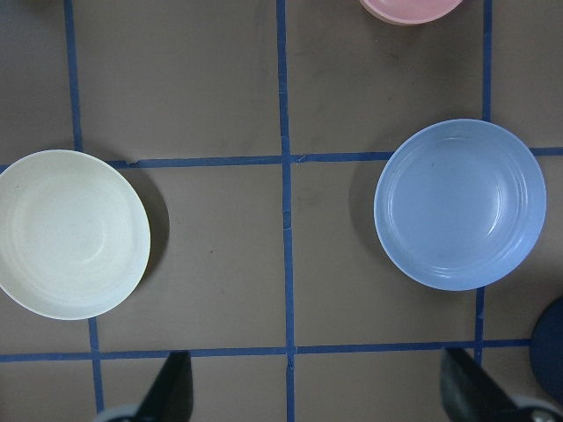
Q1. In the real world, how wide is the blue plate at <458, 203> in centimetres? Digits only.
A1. 19.9

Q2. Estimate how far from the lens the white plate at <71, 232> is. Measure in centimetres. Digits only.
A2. 49.6

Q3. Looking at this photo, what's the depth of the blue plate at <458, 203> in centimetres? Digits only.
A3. 49.3

